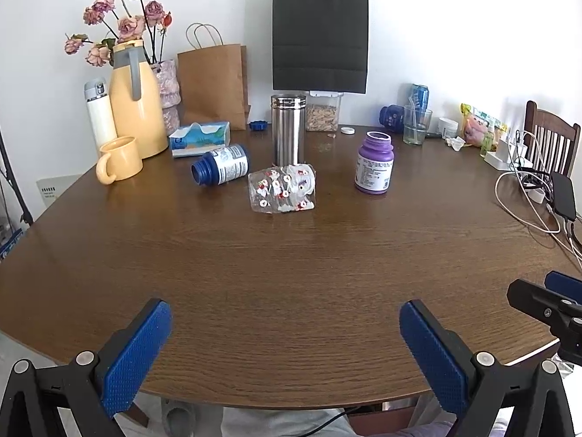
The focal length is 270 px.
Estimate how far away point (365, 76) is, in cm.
60.6
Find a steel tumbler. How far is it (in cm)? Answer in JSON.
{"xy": [287, 130], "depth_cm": 45.0}
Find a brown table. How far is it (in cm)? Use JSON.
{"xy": [287, 277], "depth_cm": 30.3}
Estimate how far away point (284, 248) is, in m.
0.341
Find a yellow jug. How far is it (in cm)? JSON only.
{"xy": [135, 106], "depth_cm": 50.8}
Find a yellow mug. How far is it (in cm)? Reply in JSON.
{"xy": [120, 159], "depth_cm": 48.2}
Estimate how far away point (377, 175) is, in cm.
42.5
